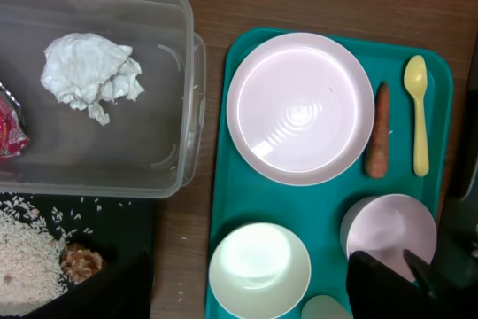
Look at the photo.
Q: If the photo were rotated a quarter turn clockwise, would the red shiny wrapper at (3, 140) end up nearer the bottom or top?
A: top
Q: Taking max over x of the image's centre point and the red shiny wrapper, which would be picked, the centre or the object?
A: the centre
